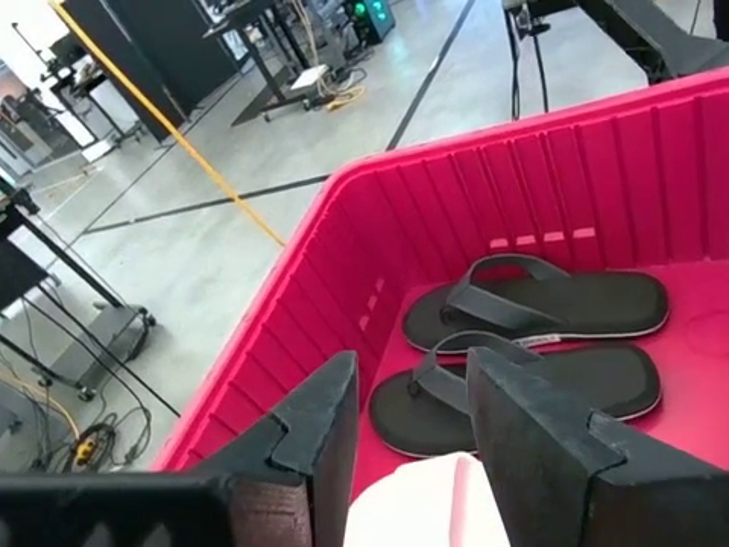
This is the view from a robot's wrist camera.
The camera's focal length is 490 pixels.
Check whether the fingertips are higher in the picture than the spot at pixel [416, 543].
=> Yes.
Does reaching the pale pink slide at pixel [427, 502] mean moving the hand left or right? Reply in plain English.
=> The pale pink slide at pixel [427, 502] lies to the gripper's right.
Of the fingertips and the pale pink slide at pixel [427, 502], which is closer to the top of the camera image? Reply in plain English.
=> The fingertips are nearer the top of the camera image than the pale pink slide at pixel [427, 502].
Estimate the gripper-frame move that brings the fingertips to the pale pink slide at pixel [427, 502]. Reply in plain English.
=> In the end effector's own frame, reaching the pale pink slide at pixel [427, 502] takes a move of 0.043 m to the right, 0.261 m down and 0.225 m forward.
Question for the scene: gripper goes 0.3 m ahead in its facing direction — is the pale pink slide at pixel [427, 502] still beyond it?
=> no
